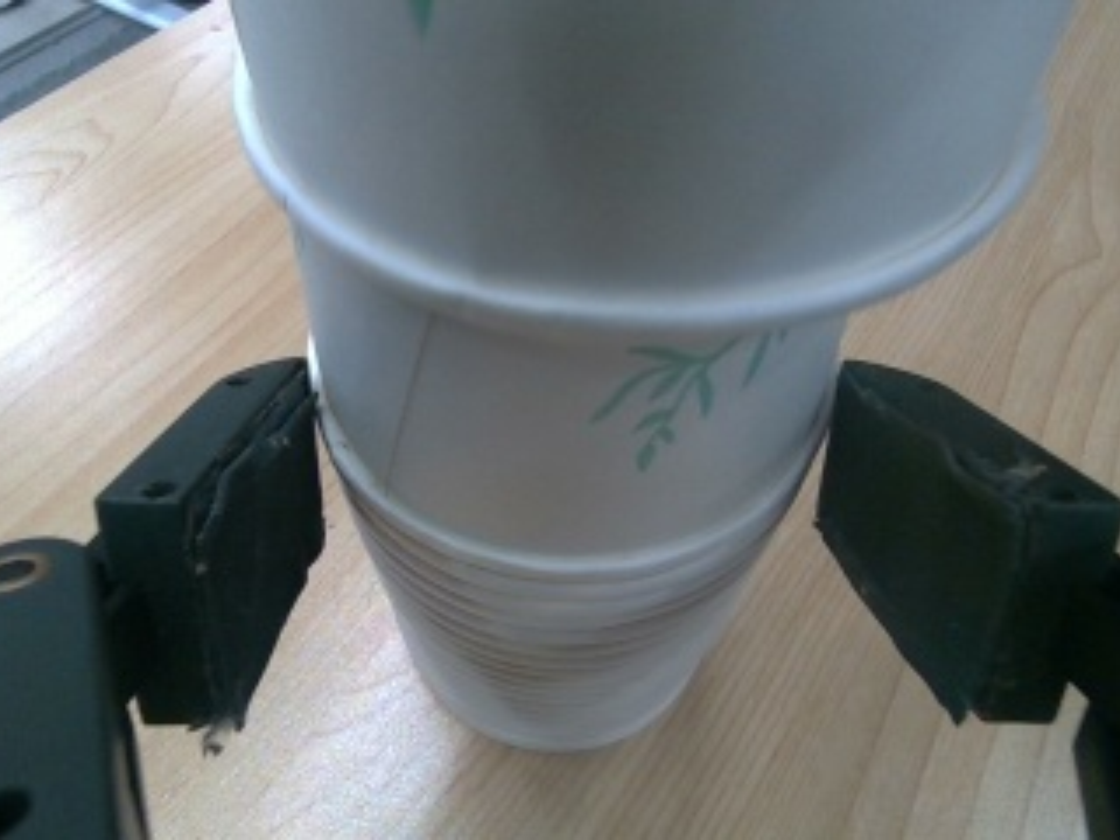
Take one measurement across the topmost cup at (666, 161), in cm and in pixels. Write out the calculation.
Real size ≈ 5.9 cm
Edge pixels: (278, 161), (1030, 161)
Apparent size = 1030 - 278 = 752 px
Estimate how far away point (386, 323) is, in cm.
6.4
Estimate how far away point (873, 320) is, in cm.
23.5
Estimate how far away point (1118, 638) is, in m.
0.065
